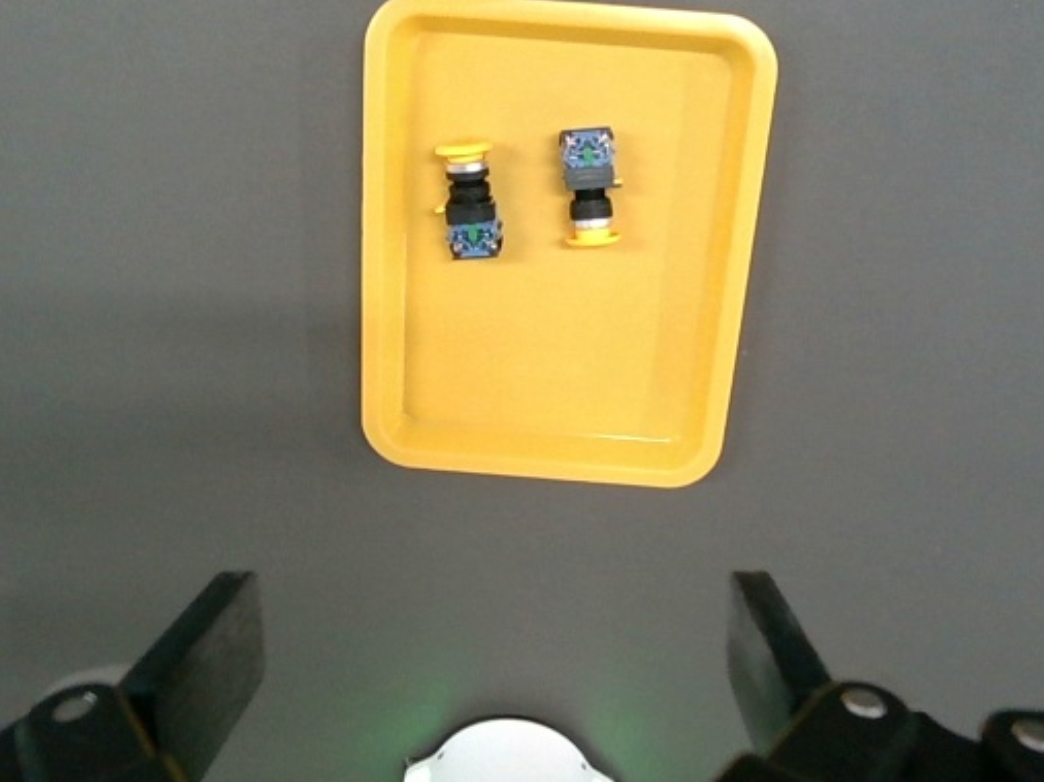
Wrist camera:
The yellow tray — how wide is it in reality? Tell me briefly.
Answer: Best guess: 267 mm.
